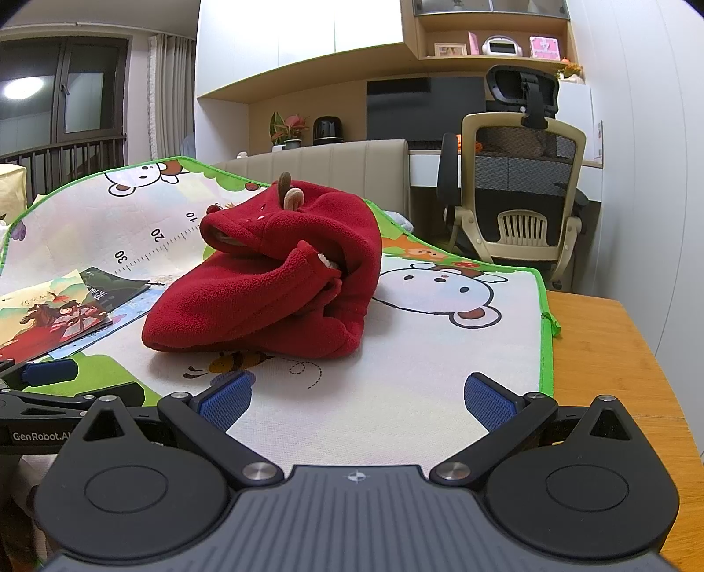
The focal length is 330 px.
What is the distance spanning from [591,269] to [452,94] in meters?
1.183

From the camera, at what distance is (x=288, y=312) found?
0.241 metres

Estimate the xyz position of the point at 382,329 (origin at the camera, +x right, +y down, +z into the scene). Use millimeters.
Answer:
(26, 31, 321)

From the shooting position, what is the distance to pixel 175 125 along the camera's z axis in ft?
7.191

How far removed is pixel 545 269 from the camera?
1.035 m

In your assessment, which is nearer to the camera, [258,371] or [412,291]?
[258,371]

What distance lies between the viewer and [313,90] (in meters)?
1.848

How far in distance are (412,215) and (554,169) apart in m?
0.721

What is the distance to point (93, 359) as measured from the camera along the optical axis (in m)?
0.272

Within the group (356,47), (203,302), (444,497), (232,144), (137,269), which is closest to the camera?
(444,497)

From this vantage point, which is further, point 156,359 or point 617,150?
point 617,150

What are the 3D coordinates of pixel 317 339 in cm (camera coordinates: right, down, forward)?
(-3.1, 3.2, 25.5)

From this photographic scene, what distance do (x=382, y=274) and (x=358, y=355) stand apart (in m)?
0.223

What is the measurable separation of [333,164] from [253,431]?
147.0 cm

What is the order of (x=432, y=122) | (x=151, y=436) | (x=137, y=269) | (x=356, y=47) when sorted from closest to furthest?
(x=151, y=436), (x=137, y=269), (x=356, y=47), (x=432, y=122)

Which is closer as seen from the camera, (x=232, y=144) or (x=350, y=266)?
(x=350, y=266)

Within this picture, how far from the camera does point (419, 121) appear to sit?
1.607 meters

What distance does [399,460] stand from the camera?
170mm

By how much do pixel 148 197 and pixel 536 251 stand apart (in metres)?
1.181

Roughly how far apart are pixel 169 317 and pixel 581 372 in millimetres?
361

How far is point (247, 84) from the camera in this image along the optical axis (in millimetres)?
1667

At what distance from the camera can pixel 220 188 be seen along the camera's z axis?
80.9 cm

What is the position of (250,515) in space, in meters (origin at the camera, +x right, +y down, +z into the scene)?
(-0.017, 0.035, 0.043)
